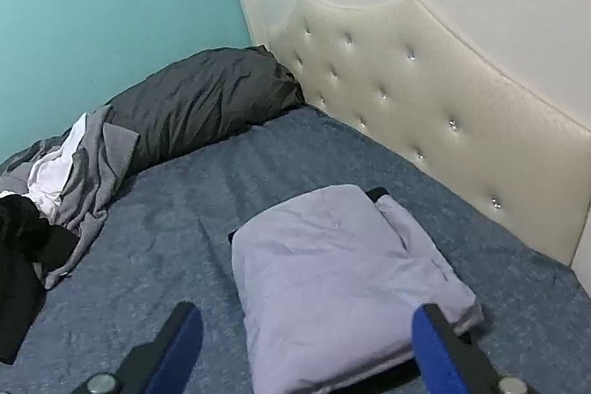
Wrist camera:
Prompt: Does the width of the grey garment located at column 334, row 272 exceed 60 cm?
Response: no

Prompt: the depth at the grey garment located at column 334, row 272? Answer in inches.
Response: 18.5 in

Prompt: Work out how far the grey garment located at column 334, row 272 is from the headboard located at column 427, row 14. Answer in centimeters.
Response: 41.2 cm

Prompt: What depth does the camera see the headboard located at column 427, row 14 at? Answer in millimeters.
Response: 514 mm

